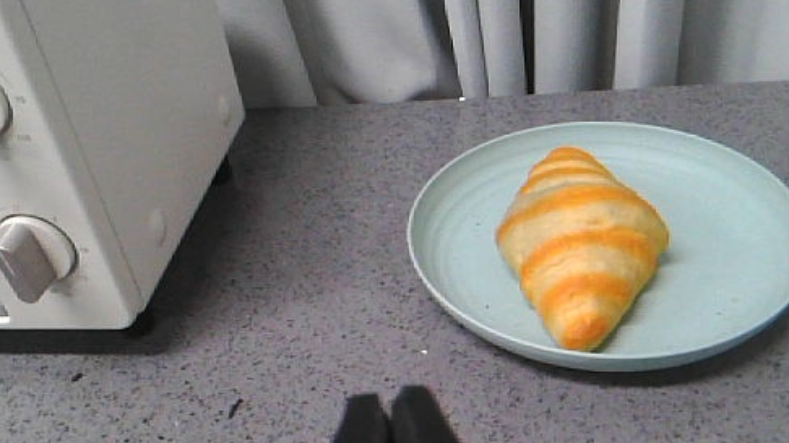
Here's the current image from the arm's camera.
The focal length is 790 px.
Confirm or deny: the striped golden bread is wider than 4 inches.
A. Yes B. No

B

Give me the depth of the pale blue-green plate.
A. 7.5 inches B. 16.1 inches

B

